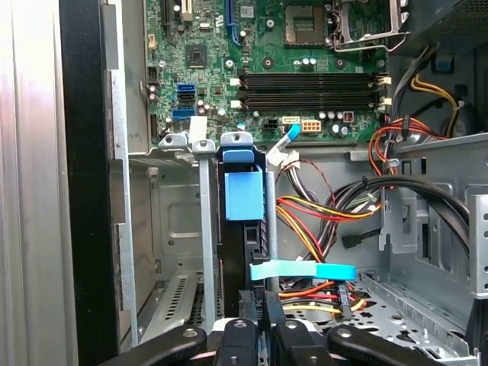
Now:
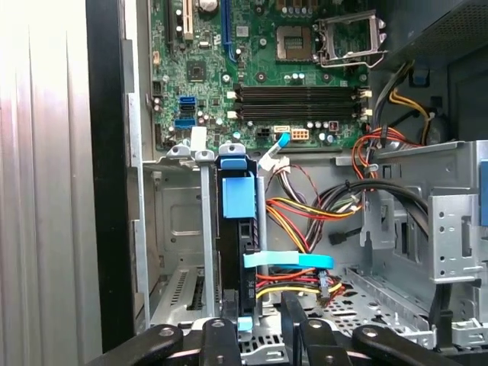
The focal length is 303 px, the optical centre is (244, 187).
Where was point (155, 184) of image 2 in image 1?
[152, 182]
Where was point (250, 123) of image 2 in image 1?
[256, 113]
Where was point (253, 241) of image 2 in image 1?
[261, 247]
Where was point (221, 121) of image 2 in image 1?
[224, 112]
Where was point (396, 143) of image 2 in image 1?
[417, 136]
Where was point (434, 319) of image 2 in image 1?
[474, 340]
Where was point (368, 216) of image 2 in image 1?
[388, 216]
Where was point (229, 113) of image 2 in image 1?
[232, 102]
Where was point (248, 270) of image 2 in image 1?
[255, 283]
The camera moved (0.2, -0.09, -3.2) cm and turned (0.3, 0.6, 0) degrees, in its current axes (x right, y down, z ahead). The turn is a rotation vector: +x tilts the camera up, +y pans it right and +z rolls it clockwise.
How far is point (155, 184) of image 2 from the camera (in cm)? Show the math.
Match in image 1: (152, 182)
Lens distortion: small
With the camera's turn undone = (152, 182) rotated by (-0.3, -0.6, 0) degrees = (149, 184)
Parallax in x = 149 − 155 = -6 px, too small to triangulate
Depth by eye ≈ 34.3 cm
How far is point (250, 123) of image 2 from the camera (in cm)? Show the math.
Match in image 1: (256, 113)
Lens distortion: small
With the camera's turn undone = (256, 113) rotated by (-0.3, -0.6, 0) degrees = (253, 115)
Parallax in y = 115 − 123 = -8 px, too small to triangulate
Depth by eye ≈ 33.1 cm
